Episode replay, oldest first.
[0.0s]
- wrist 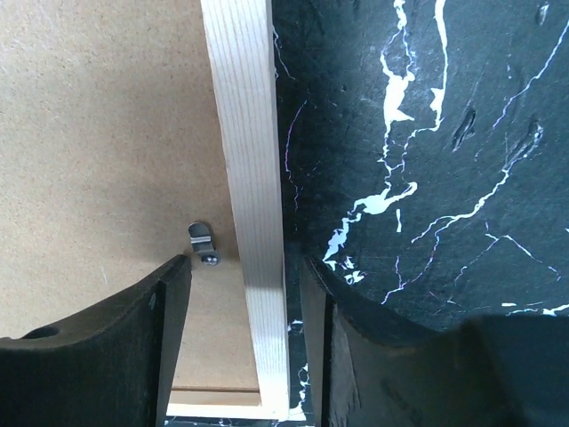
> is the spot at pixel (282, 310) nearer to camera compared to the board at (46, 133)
Nope
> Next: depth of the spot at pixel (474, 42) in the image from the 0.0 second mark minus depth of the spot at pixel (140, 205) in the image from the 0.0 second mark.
-1.0 in
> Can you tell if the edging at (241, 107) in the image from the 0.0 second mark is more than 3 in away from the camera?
Yep
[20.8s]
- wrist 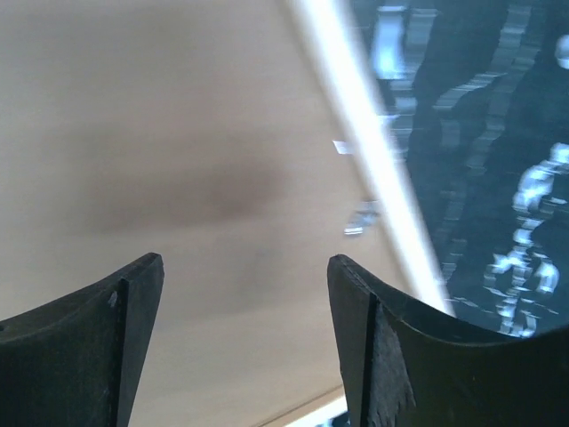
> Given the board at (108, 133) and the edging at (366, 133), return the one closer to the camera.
The board
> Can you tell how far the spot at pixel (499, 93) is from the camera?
8.0 in
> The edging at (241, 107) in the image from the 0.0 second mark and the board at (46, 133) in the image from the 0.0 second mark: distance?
2.5 in
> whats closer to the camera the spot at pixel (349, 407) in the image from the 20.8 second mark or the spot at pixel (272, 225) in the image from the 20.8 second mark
The spot at pixel (349, 407) in the image from the 20.8 second mark
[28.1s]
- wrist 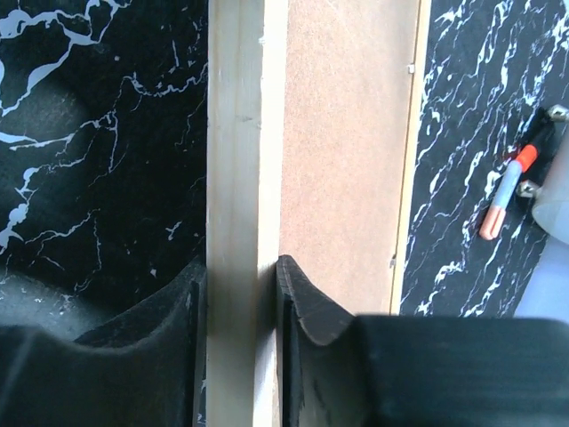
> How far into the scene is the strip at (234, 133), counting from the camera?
4.9 in
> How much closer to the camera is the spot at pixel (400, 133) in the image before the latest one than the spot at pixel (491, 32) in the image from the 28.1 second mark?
11.5 in
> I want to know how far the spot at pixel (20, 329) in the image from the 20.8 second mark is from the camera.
2.8 in
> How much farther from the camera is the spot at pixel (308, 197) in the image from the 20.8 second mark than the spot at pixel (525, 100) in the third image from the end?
2.9 in
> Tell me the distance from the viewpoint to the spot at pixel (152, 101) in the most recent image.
10.4 in
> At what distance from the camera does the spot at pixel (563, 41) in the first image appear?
4.3 in
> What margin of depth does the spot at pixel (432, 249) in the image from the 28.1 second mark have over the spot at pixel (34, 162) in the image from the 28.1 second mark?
10.3 in
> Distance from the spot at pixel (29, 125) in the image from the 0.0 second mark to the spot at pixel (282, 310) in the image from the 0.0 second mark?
4.5 in
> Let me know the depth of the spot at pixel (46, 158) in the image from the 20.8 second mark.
6.1 in
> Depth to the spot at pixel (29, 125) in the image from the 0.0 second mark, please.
4.5 in
